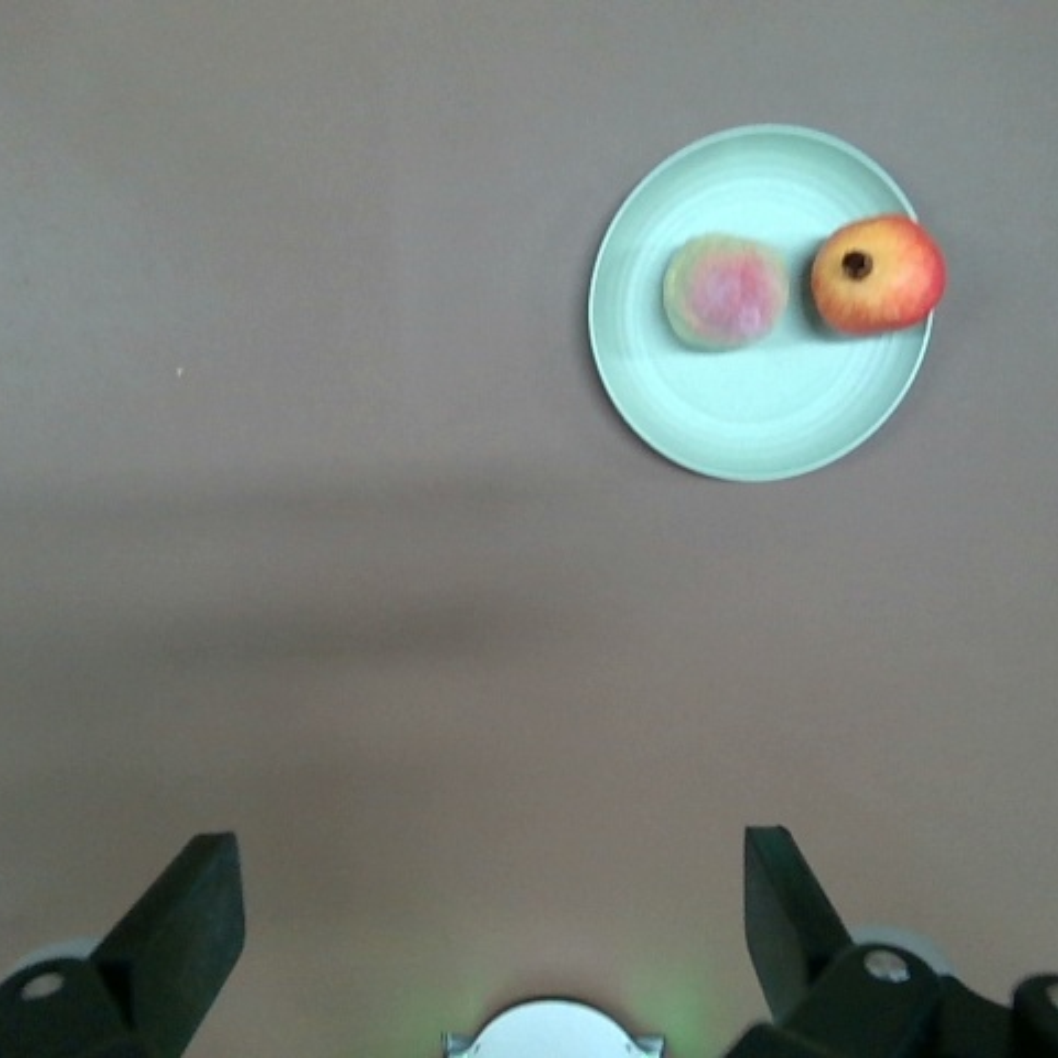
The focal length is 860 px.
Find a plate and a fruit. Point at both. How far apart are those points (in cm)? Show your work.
Plate: pixel (772, 408), depth ≈ 58.6 cm
Fruit: pixel (880, 270), depth ≈ 50.0 cm
Offset in the image plane ≈ 8.1 cm
Depth offset = 58.6 - 50.0 = 8.6 cm
Total distance = √(offset in the image plane² + depth offset²) = √(8.1² + 8.6²) = 11.8 cm
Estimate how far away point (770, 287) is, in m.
0.525
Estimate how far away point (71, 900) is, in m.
0.689
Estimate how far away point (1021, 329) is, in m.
0.575
